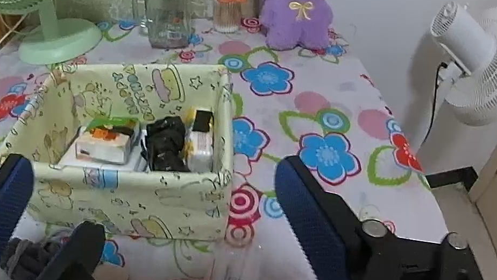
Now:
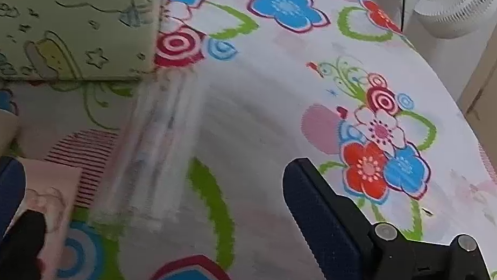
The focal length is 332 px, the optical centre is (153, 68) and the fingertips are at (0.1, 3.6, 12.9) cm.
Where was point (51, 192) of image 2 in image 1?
out of view
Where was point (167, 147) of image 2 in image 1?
out of view
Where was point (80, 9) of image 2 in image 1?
[177, 208]
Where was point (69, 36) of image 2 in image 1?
[166, 218]
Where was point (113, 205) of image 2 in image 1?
out of view
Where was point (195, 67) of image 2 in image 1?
[254, 226]
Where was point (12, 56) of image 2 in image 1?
[119, 224]
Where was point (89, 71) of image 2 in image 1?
[178, 235]
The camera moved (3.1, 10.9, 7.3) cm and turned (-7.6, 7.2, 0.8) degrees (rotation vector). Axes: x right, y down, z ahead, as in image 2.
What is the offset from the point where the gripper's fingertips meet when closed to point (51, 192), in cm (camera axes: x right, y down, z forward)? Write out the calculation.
Same point in image 1: out of view, so can't triangulate
Depth ≈ 15.0 cm
Right of the camera ≈ -5.0 cm
Down from the camera ≈ 6.1 cm
Offset = (right, down, depth) - fingertips = (-5.0, 6.1, 15.0) - (0.1, 3.6, 12.9) = (-5.1, 2.5, 2.1) cm
Would closing now pinch that exact spot? no
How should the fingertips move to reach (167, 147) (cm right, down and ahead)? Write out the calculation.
Same point in image 1: out of view, so can't triangulate
Depth ≈ 17.9 cm
Right of the camera ≈ 0.7 cm
Down from the camera ≈ 4.4 cm
Offset = (right, down, depth) - fingertips = (0.7, 4.4, 17.9) - (0.1, 3.6, 12.9) = (0.6, 0.8, 5.0) cm
Would closing now pinch that exact spot? no
